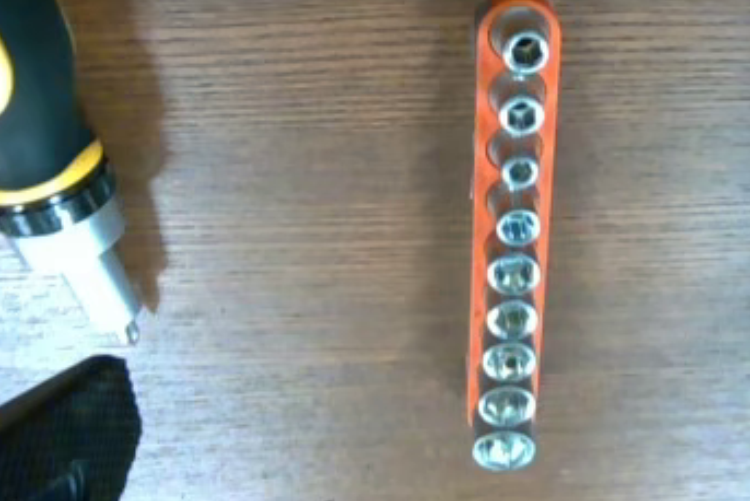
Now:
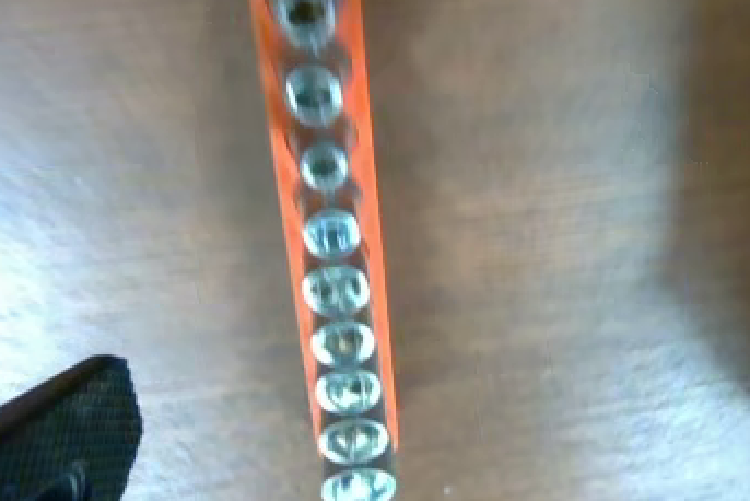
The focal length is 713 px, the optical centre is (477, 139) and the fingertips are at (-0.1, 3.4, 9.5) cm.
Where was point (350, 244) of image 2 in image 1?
[530, 236]
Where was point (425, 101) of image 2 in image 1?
[592, 128]
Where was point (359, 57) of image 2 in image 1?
[553, 90]
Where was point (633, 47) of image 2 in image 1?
out of view
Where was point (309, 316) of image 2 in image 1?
[484, 294]
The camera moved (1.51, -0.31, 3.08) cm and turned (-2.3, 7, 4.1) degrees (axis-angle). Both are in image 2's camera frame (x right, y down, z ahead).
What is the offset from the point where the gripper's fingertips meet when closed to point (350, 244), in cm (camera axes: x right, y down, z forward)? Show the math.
In image 1: (530, 236)
Lens distortion: small
Corrected for the turn = (530, 236) rotated by (2.3, -7, -4.1) degrees = (449, 206)
Shift in x = 449 - 350 = 99 px
Pixels from centre = 449 - 477 = -28 px
Depth = (focal length * move right - pixels from centre * move ahead) / shift = (713 * 1.51 - (-28) * 3.08) / 99 = (1076.63 - (-86.24)) / 99 = 1162.87 / 99 = 11.7 cm
Right of the camera = (x - centre x) * depth / focal length = (350 - 477) * 11.7 / 713 = -2.1 cm
Down from the camera = (y - centre y) * depth / focal length = (244 - 139) * 11.7 / 713 = 1.7 cm
From the fingertips = (right, down, depth) - fingertips = (-2.1, 1.7, 11.7) - (-0.1, 3.4, 9.5) = (-2.0, -1.7, 2.2) cm
If I closed now, would that point be between the fingertips? no
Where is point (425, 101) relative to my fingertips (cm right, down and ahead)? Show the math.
In image 1: (592, 128)
Lens distortion: small
Corrected for the turn = (592, 128) rotated by (2.3, -7, -4.1) degrees = (502, 95)
Shift in x = 502 - 425 = 77 px
Pixels from centre = 502 - 477 = 25 px
Depth = (focal length * move right - pixels from centre * move ahead) / shift = (713 * 1.51 - 25 * 3.08) / 77 = (1076.63 - 77) / 77 = 999.63 / 77 = 13.0 cm
Right of the camera = (x - centre x) * depth / focal length = (425 - 477) * 13.0 / 713 = -0.9 cm
Down from the camera = (y - centre y) * depth / focal length = (101 - 139) * 13.0 / 713 = -0.7 cm
From the fingertips = (right, down, depth) - fingertips = (-0.9, -0.7, 13.0) - (-0.1, 3.4, 9.5) = (-0.8, -4.1, 3.5) cm
If I closed now, would that point be between the fingertips? no
